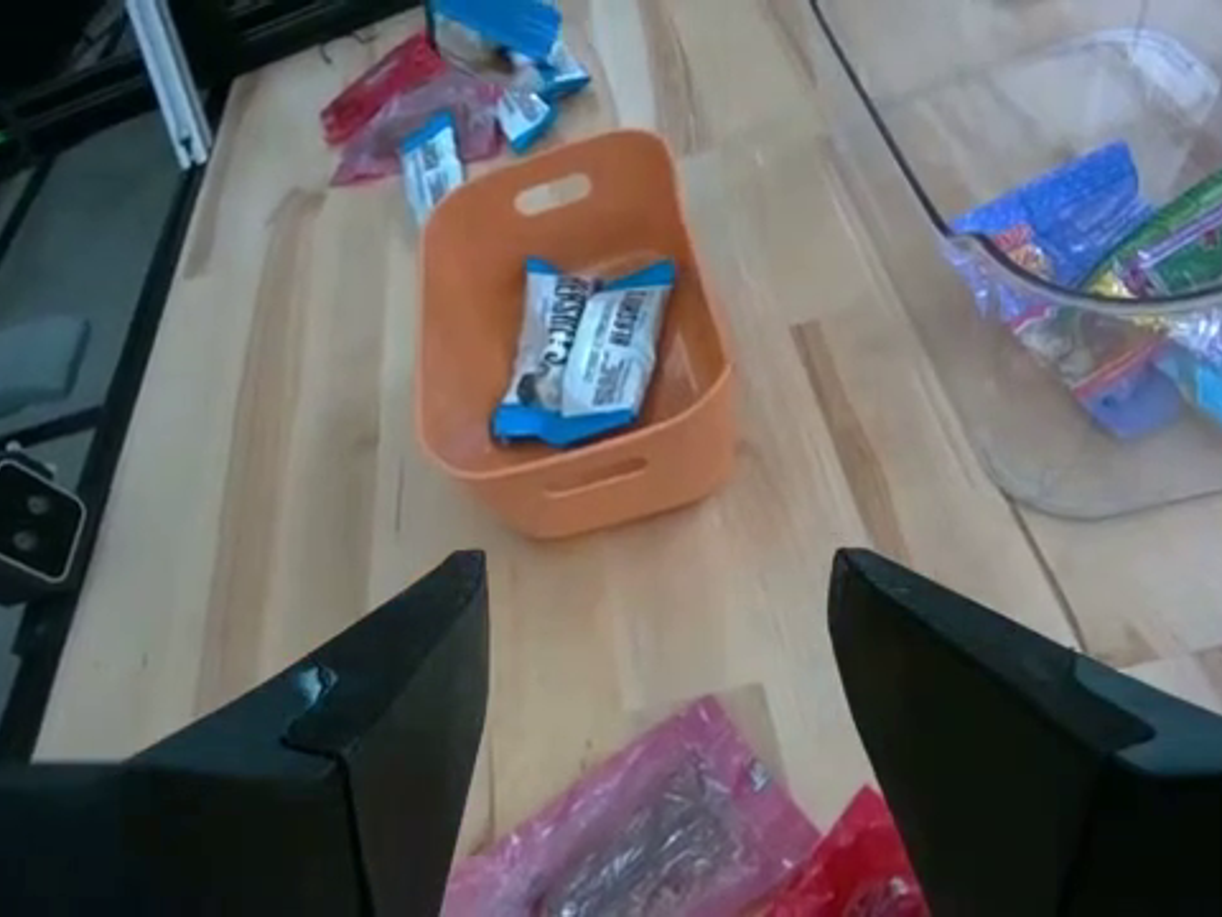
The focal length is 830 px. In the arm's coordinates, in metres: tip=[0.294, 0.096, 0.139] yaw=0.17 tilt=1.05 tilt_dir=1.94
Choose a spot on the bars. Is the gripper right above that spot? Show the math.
Bars: pixel (586, 350)
Going straight down, the gripper lands at: (823, 842)
Error right in the image ≈ -0.059 m
Error up in the image ≈ 0.178 m
Image right, in the arm's axes = (cos(yaw), sin(yaw)) = (cos(0.17), sin(0.17)) = (0.986, 0.169)
Image up, in the arm's axes = (-sin(yaw), cos(yaw)) = (-0.169, 0.986)
Move = error right × image right + error up × image up = -0.059 × (0.986, 0.169) + 0.178 × (-0.169, 0.986) = (-0.088, 0.166) m
Target = tip + move = (0.294, 0.096) + (-0.088, 0.166) = (0.206, 0.262) m
Distance to move = √((-0.088)² + 0.166²) = 0.188 m
Lined up (within 0.02 m)? 0.188 ≥ 0.02, so no
